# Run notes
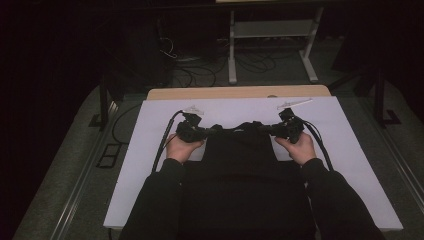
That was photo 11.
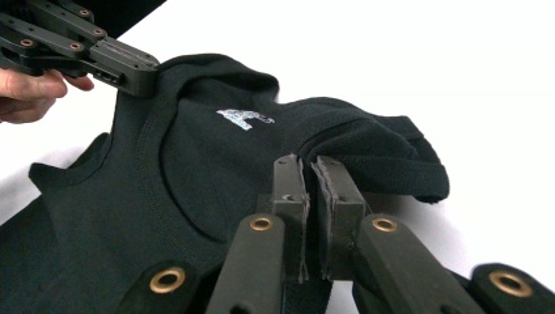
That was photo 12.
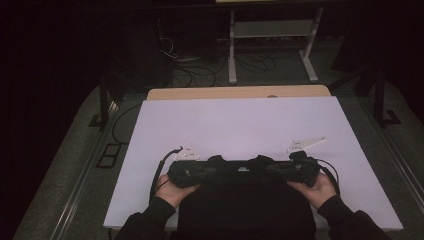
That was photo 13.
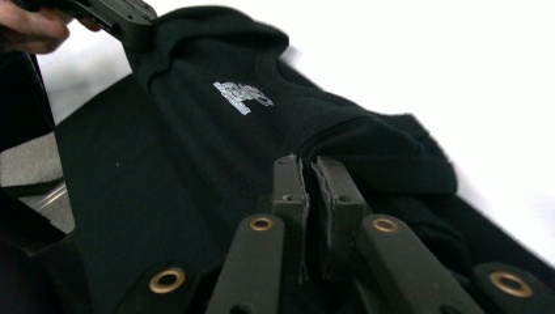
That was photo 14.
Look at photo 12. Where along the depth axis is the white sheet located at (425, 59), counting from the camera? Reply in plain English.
That's 0.218 metres.
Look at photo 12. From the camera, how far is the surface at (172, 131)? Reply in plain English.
Close to 0.203 metres.
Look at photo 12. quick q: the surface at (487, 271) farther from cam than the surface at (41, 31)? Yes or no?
No.
